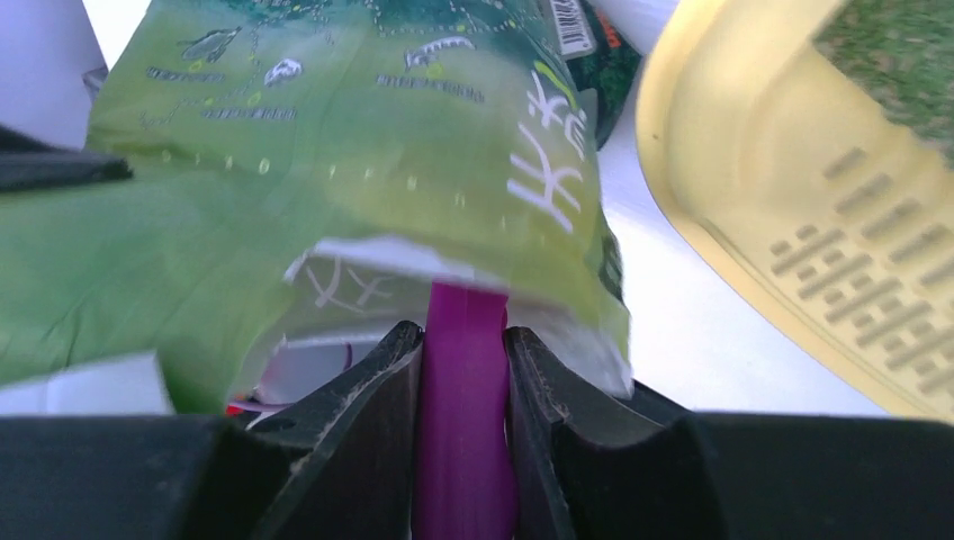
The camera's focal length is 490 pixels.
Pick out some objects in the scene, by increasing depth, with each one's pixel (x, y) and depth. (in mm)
- green plastic bag: [302, 168], 140 mm
- yellow plastic basket: [828, 216], 161 mm
- dark green package: [602, 66], 239 mm

